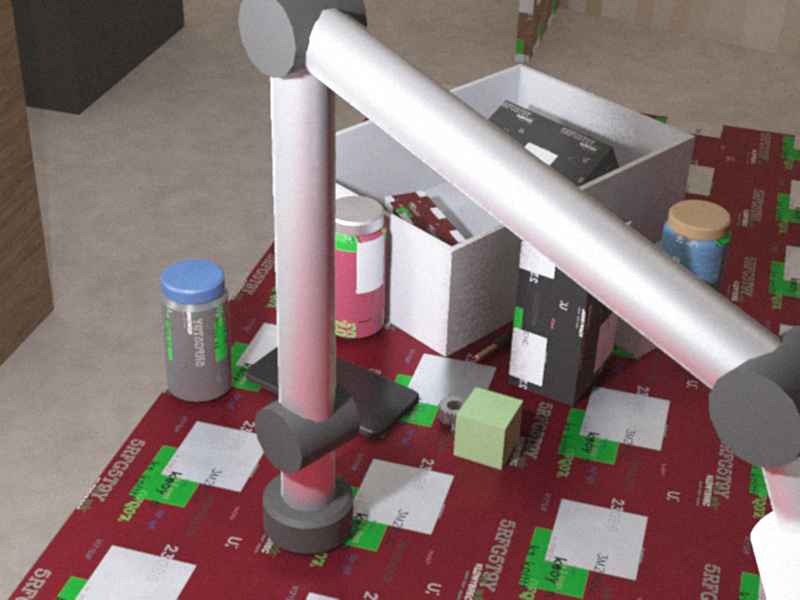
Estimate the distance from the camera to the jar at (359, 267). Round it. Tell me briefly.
Close to 1.2m.

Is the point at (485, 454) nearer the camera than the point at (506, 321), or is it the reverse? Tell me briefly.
The point at (485, 454), it seems.

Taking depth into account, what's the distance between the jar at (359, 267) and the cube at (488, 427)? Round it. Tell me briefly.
About 0.2m, straight-line.

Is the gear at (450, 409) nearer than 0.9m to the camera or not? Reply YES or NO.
NO

